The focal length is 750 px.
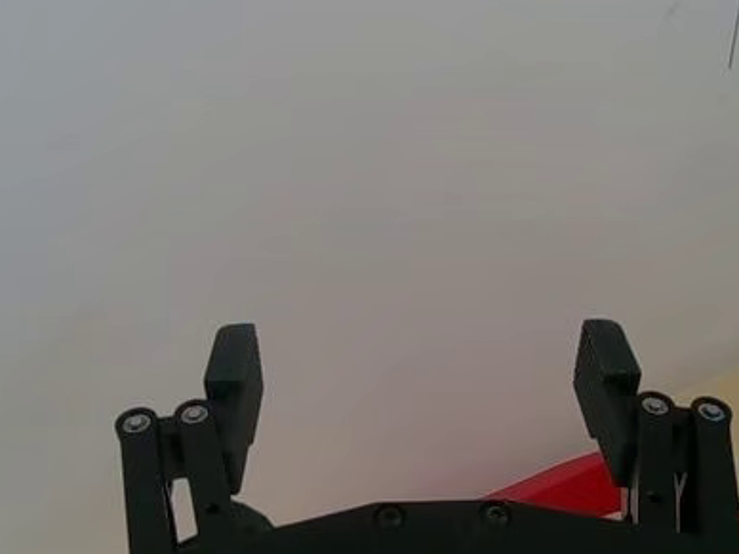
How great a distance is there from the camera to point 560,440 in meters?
0.560

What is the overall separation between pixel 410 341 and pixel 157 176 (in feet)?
0.599

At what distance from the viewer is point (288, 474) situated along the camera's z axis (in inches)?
17.98

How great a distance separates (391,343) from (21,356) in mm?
201

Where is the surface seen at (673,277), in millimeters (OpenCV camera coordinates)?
(240, 0, 579)

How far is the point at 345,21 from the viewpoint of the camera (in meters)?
0.397

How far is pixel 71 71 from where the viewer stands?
0.344 meters

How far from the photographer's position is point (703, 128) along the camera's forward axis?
1.799 ft

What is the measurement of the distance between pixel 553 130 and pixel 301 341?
213 millimetres

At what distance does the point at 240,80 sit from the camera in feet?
1.246

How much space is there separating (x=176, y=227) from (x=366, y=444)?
0.604 feet

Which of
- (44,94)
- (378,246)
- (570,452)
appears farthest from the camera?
(570,452)

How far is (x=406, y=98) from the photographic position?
1.397 feet

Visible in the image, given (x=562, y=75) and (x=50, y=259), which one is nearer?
(x=50, y=259)

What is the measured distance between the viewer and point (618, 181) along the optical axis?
0.524 m

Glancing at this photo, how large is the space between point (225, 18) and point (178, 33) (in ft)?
0.081

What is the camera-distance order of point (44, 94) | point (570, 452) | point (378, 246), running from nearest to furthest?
point (44, 94) < point (378, 246) < point (570, 452)

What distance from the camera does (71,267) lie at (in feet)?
1.193

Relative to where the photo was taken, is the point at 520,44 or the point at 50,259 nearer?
the point at 50,259

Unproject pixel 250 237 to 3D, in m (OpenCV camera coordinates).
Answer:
(-0.062, -0.021, 0.400)

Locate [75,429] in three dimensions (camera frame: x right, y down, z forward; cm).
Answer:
(-15.0, 7.8, 39.3)

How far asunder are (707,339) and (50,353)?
506 mm

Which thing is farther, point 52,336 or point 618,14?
point 618,14
